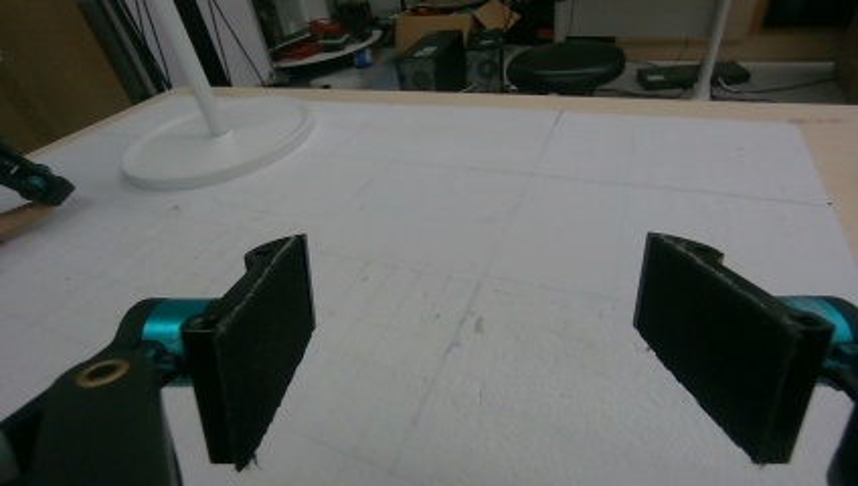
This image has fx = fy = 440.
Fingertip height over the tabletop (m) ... 0.11
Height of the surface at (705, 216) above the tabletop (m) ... 0.00
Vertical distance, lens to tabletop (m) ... 0.19
